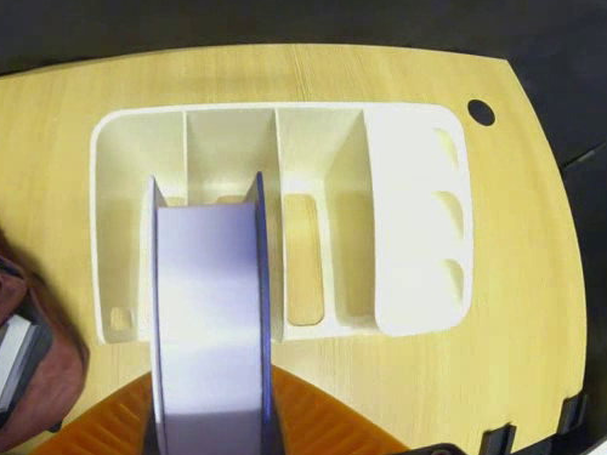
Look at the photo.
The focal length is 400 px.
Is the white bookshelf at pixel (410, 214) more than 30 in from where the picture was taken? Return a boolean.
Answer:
False
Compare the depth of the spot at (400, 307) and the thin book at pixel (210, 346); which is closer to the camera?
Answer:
The thin book at pixel (210, 346).
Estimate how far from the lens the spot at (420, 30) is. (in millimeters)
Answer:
486 mm.
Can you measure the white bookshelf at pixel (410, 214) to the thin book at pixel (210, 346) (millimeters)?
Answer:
267 mm.
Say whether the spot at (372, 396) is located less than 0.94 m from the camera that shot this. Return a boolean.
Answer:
True
